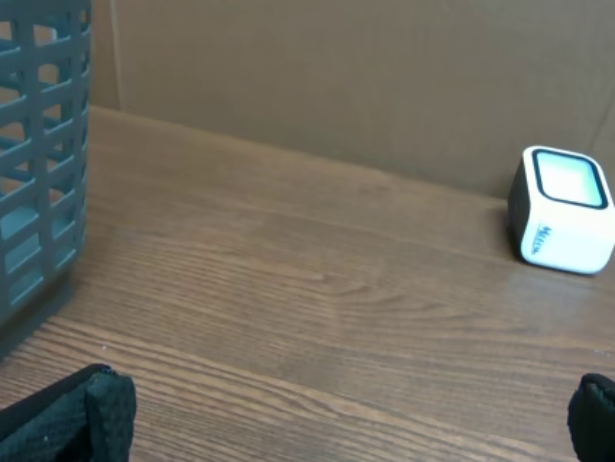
- How far away does the surface at <549, 164> sit from the point where this was shot (cm)?
- Around 48.6 cm.
- Check whether the surface at <5, 167> lies at a greater depth than the surface at <230, 265>. Yes or no?
- No.
- Please report the distance between the lens and the surface at <479, 325>. Report lengths in cm.
- Around 37.6 cm.
- Give the depth of the surface at <171, 15> relative to the camera. Report lengths in cm.
- Around 64.4 cm.
- What's the z-distance of the surface at <596, 155> from the camera (cm)?
- Around 54.5 cm.
- What depth does the camera see the surface at <387, 390> at (cm)?
- Around 31.1 cm.
